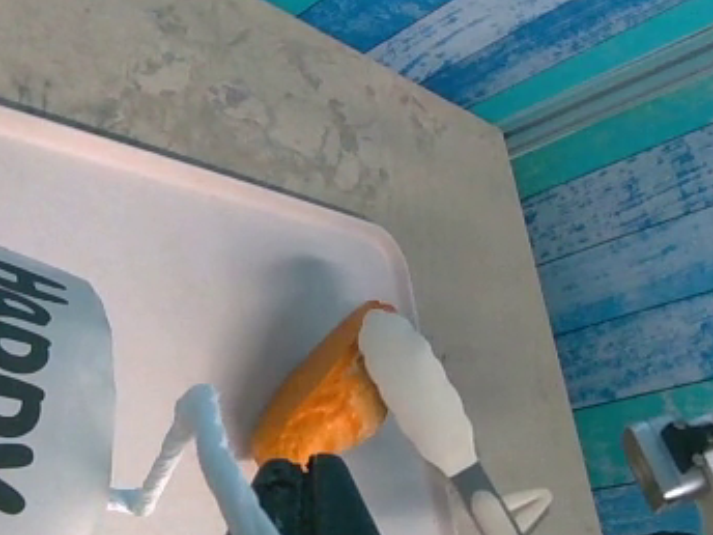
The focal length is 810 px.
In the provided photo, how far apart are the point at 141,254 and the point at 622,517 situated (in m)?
0.609

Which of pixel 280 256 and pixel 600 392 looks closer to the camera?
pixel 280 256

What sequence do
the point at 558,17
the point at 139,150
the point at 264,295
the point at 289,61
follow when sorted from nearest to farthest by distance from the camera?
the point at 139,150
the point at 264,295
the point at 289,61
the point at 558,17

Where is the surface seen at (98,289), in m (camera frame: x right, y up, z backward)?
(-0.129, -0.011, -0.398)

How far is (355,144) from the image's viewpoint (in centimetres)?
64.4

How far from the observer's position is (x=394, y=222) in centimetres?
65.5

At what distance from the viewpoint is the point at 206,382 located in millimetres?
438

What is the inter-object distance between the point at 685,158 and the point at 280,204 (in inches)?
19.77

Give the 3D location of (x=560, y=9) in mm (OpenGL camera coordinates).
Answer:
(186, 236, -741)

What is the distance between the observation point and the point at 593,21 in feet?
2.531

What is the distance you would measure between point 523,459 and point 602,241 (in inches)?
11.38

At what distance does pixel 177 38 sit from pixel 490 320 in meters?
0.381

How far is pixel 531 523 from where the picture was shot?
40.9 cm

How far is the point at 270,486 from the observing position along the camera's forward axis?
8.5 cm

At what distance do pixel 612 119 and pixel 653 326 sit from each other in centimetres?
22.9

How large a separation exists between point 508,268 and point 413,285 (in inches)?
7.44

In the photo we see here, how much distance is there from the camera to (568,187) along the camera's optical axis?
3.013 ft

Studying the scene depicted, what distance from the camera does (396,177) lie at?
26.83 inches

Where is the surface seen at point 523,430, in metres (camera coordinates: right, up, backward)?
(0.143, -0.140, -0.724)

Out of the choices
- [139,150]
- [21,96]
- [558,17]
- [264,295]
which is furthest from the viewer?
[558,17]

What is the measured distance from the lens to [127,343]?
0.403 metres

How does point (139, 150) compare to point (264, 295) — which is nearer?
point (139, 150)
